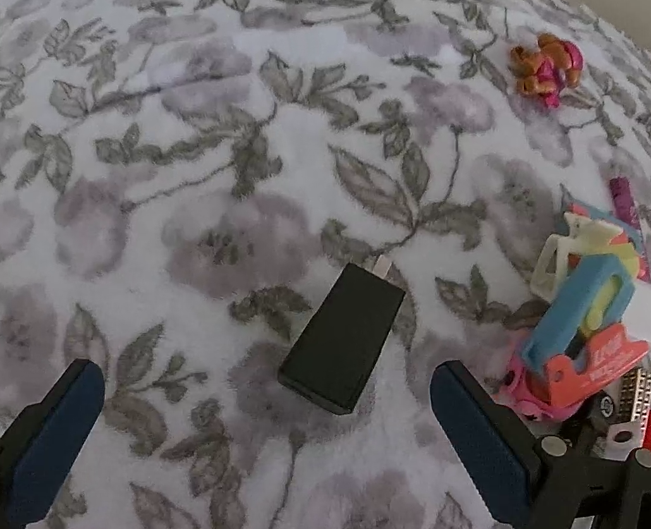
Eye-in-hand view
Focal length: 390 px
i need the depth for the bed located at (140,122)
I'd estimate 0.205 m.
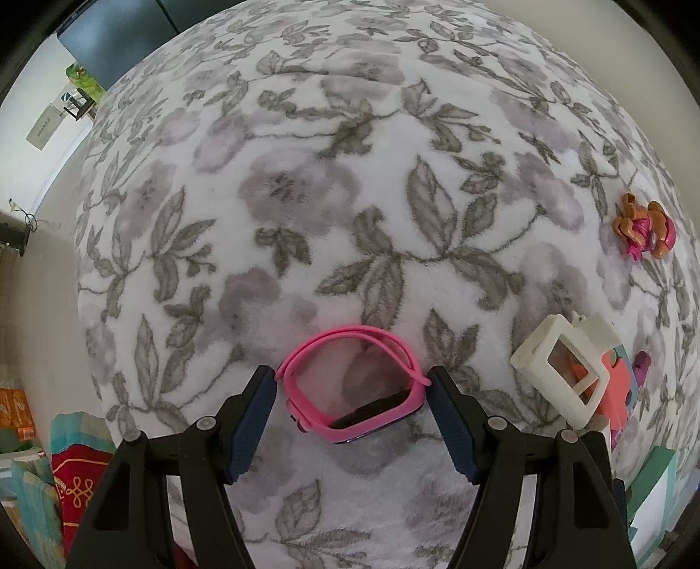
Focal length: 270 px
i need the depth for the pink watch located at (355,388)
I'd estimate 0.125 m.
